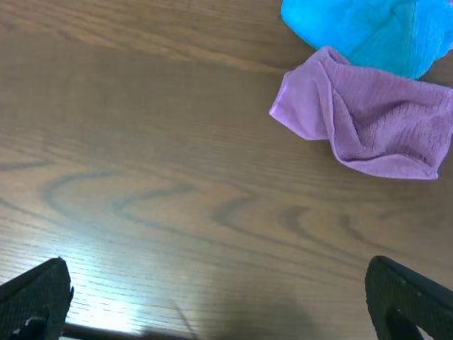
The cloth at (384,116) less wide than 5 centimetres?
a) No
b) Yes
a)
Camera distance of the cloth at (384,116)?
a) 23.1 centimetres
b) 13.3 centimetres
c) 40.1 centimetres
c)
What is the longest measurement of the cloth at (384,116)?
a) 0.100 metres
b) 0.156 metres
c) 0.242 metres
c)
